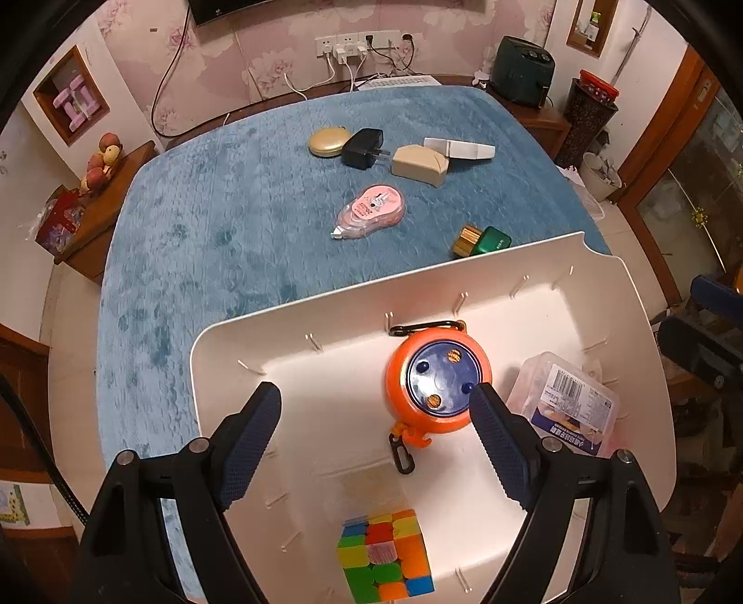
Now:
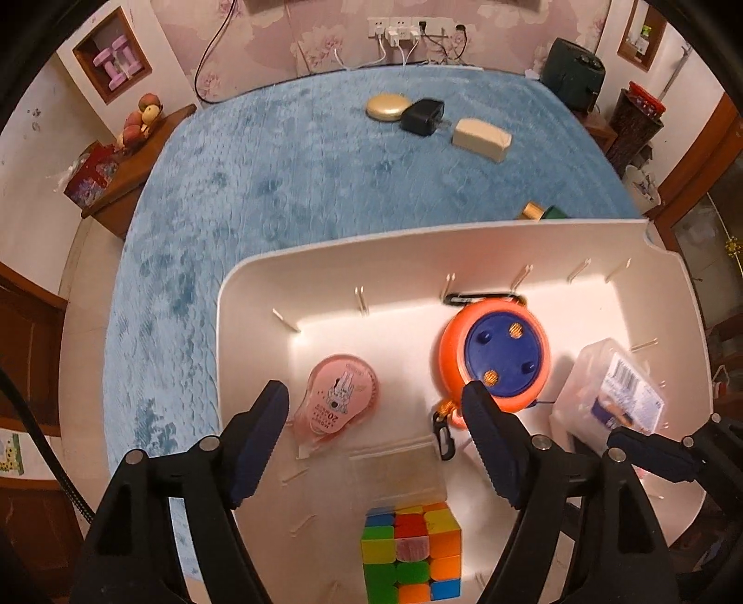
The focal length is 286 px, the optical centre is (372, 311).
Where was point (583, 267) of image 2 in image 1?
[523, 282]
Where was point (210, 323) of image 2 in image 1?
[188, 372]
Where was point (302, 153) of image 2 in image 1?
[252, 199]
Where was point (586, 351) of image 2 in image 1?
[527, 364]
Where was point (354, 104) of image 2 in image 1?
[298, 142]
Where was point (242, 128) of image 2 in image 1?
[196, 176]
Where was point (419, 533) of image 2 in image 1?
[386, 538]
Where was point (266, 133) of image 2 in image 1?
[219, 179]
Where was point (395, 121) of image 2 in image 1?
[337, 156]
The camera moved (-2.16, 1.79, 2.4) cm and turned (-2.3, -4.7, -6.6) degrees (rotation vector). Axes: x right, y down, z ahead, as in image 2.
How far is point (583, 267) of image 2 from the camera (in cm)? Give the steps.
Match in image 1: (523, 282)
Lens distortion: too large to triangulate
Estimated depth ≈ 17.9 cm
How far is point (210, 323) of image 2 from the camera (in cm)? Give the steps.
Match in image 1: (188, 372)
Lens distortion: too large to triangulate
Estimated depth ≈ 21.5 cm
